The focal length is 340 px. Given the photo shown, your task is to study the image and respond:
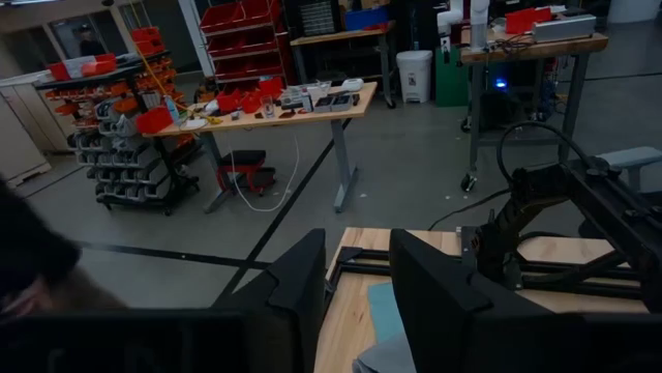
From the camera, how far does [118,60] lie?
120.48 inches

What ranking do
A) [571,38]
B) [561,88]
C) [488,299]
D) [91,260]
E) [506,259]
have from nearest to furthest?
[488,299] < [506,259] < [571,38] < [91,260] < [561,88]

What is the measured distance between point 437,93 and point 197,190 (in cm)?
317.5

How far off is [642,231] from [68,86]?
363.5 cm

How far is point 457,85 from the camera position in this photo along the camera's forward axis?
417.6 centimetres

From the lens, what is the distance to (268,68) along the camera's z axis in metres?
5.132

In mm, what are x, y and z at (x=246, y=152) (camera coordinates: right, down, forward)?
(-833, -354, 3222)

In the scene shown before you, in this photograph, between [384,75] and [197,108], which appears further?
[384,75]

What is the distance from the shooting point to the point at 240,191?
327.8cm

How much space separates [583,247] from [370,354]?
67.1 cm

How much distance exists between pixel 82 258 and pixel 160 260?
80.4 cm

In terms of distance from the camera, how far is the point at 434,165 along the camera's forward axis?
10.292 ft

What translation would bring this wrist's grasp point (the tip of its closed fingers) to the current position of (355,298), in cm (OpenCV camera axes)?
(4.4, 24.7, 70.8)

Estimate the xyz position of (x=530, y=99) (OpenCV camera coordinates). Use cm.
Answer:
(199.9, -90.9, 336.9)

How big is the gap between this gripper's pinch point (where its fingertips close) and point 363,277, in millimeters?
793

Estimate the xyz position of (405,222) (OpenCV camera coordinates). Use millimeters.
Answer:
(537, 240, 2476)

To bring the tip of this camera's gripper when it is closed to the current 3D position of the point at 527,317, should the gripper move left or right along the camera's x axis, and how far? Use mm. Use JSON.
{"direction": "right", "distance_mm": 17}

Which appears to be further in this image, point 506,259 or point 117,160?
point 117,160

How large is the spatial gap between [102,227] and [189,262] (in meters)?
1.324

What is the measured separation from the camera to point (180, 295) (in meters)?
2.212

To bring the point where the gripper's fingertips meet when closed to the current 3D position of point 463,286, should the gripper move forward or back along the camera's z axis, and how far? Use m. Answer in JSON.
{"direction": "back", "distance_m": 0.042}

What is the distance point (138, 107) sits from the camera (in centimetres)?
285.8

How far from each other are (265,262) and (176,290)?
61.9cm

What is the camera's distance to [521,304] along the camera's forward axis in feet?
0.201

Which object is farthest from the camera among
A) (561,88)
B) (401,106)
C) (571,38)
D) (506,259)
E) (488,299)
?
(401,106)

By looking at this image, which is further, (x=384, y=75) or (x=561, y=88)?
(x=384, y=75)

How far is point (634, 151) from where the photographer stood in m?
1.438
